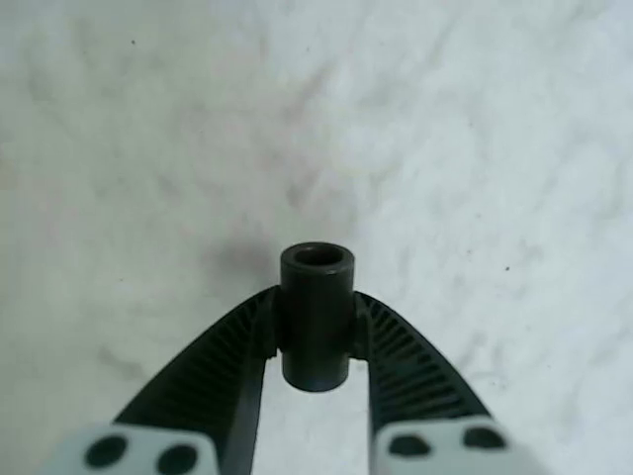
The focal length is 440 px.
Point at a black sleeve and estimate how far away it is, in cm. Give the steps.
Position in the image: (316, 287)
Edge pixels: (317, 241), (317, 391)
Span in pixels = 391 − 241 = 150 px
True span ≈ 4.2 cm
Depth = focal length × true span / span in pixels = 440 × 4.2 / 150 = 12.3 cm
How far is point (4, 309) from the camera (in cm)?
13.6
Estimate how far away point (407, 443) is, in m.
0.074
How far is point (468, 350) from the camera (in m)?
0.154
